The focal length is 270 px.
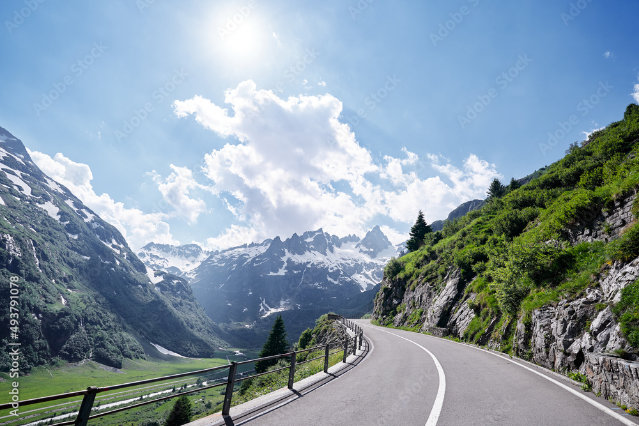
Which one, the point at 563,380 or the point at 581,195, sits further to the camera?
the point at 581,195

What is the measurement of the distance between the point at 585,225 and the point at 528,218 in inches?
353

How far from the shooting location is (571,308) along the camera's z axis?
34.3 feet

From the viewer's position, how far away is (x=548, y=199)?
2266cm

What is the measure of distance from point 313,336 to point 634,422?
44567mm

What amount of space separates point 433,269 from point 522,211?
46.8 feet

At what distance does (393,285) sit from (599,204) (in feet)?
114

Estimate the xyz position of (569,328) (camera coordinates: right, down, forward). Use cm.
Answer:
(923, 428, 998)

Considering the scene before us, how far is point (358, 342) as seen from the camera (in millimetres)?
18469

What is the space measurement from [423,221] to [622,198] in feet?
156

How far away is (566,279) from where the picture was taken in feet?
40.7

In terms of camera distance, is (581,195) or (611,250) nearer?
(611,250)

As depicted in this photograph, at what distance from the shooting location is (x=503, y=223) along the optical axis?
962 inches

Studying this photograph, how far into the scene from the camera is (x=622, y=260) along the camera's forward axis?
32.9 ft

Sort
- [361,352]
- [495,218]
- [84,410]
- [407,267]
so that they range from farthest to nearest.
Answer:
[407,267] → [495,218] → [361,352] → [84,410]

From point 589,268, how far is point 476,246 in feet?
55.6

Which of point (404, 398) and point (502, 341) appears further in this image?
point (502, 341)

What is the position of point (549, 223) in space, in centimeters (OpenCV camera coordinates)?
(1448, 68, 1695)

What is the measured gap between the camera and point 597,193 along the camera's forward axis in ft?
46.7

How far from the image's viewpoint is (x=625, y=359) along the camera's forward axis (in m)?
7.17

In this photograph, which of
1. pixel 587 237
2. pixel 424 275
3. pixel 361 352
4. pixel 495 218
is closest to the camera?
pixel 587 237

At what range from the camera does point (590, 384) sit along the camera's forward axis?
8102 millimetres

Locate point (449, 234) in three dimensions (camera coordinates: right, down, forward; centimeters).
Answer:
(2054, 343, 4259)
